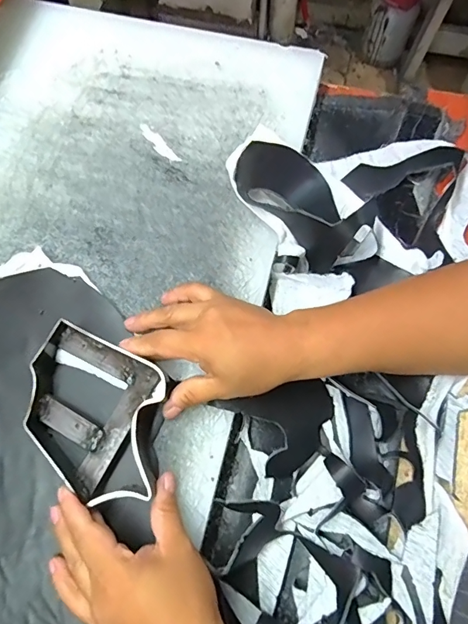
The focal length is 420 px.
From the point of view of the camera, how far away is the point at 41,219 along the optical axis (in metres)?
0.420

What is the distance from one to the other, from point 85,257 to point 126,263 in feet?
0.133

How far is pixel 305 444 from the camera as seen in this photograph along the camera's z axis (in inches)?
14.81

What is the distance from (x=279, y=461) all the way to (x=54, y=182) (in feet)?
1.147

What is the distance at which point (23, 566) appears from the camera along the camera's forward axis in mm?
335

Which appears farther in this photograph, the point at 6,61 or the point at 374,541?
the point at 6,61

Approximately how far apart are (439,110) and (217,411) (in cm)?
40.0

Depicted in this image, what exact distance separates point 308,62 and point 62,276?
1.149 feet

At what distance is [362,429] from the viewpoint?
1.222ft

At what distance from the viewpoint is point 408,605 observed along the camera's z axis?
1.062ft

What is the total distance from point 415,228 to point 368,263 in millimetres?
65

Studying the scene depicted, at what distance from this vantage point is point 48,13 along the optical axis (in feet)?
1.604

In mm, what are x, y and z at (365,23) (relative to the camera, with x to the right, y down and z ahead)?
(522, -1146, 1687)

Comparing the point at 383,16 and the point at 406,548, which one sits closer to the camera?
the point at 406,548

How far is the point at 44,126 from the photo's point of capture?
44.8 cm

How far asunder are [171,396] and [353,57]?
1.879m

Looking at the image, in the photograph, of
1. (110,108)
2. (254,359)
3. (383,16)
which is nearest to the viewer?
(254,359)

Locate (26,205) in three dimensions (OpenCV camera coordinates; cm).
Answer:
(-20.7, -10.6, 42.4)

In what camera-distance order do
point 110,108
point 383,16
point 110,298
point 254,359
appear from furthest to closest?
point 383,16 → point 110,108 → point 110,298 → point 254,359

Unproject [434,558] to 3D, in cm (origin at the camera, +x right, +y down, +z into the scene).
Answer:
(15.3, 18.9, 32.4)

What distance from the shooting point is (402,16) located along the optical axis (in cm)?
152.4

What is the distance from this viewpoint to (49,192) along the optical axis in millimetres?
428

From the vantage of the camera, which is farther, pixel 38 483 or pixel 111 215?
pixel 111 215
